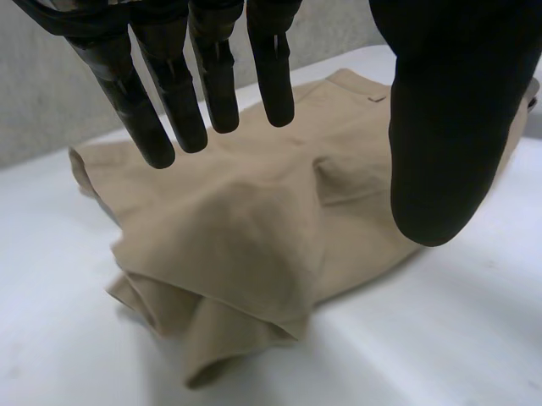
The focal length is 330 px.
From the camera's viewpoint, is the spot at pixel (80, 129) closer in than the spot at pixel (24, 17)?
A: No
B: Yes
A
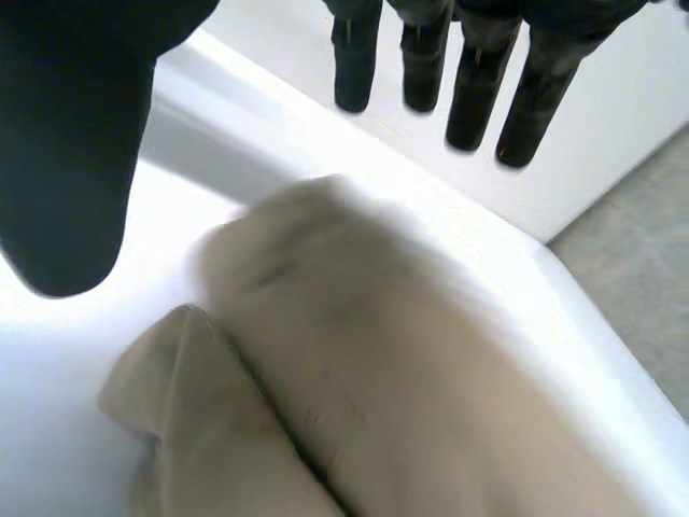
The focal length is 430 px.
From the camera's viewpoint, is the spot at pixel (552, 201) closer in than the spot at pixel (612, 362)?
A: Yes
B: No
B
